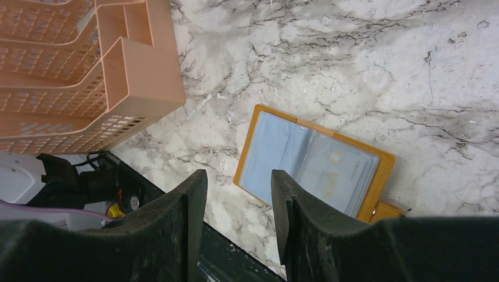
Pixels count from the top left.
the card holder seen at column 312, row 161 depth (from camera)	9.8 in
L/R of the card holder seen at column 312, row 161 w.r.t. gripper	Right
